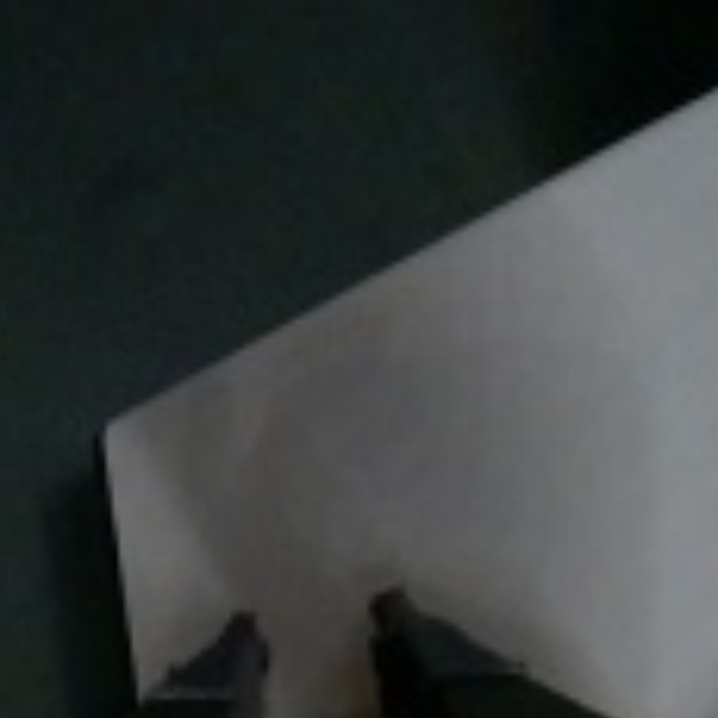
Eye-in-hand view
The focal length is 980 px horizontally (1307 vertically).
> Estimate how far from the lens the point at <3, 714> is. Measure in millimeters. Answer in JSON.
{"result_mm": 170}
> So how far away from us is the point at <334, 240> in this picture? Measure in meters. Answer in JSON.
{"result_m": 0.213}
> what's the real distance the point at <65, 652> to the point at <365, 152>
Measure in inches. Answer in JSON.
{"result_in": 4.0}
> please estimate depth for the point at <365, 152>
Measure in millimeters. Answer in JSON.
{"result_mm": 220}
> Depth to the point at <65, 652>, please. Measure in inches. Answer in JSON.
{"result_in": 6.9}
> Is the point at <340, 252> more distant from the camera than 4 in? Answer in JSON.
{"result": true}
